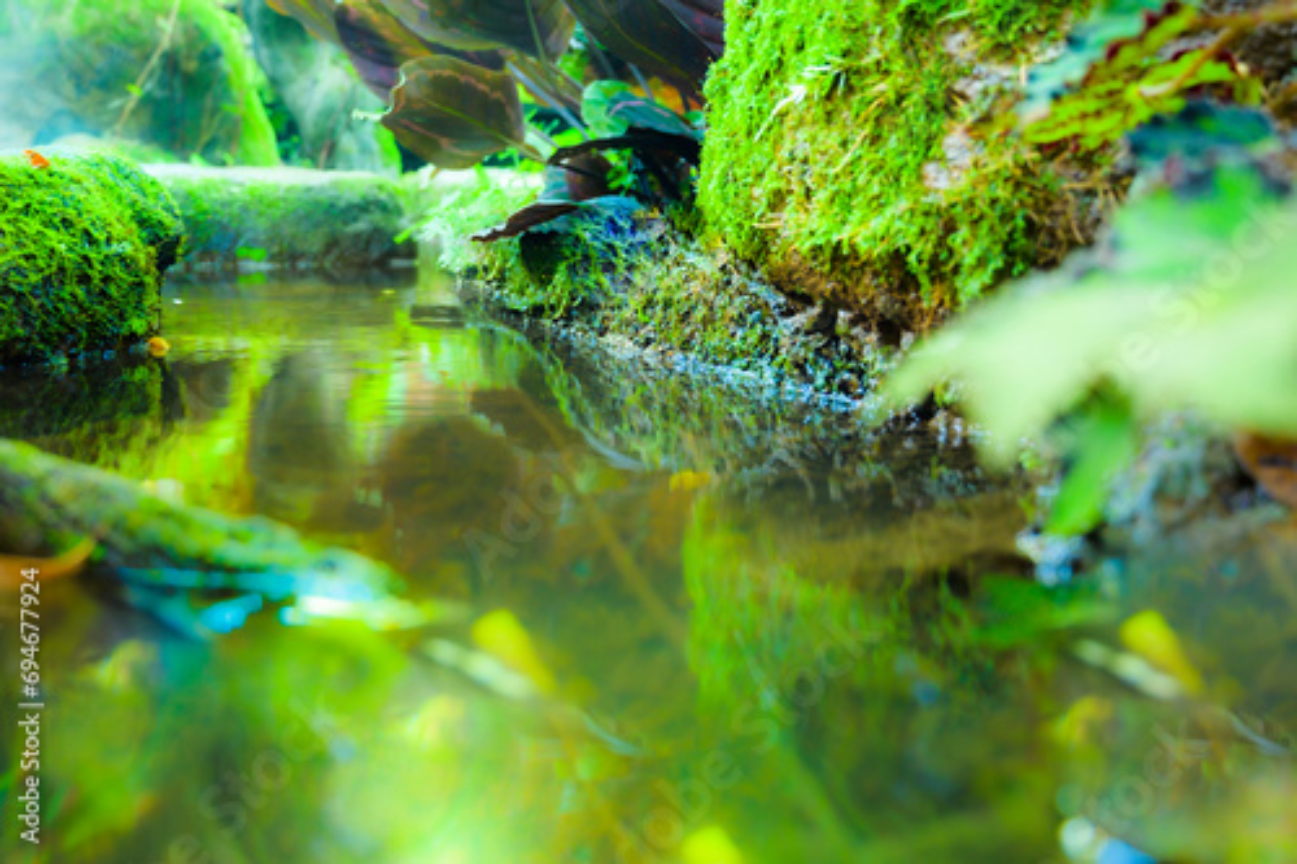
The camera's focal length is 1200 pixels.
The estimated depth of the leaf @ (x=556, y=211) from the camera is 109 cm.
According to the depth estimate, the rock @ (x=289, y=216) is 183 cm from the camera.
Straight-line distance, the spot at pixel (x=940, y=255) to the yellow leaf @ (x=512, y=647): 34 cm.
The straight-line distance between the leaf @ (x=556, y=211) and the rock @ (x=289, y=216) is 88 cm.
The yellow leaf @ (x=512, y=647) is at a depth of 50 cm.
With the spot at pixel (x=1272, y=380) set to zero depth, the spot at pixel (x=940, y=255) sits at 29 cm.
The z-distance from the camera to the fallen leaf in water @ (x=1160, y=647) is 49 cm.
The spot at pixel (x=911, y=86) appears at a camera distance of 69 cm.
